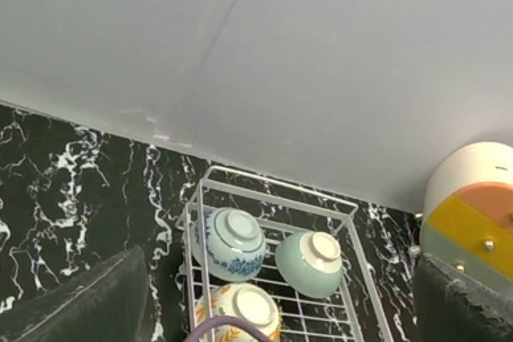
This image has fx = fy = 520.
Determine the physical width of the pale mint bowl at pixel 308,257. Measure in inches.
Somewhere near 3.8 inches.
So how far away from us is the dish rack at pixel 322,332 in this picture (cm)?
About 79.7 centimetres.
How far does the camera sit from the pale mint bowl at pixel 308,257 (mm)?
Looks like 757 millimetres.
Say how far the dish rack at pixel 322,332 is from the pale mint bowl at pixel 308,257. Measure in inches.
Roughly 5.0 inches.
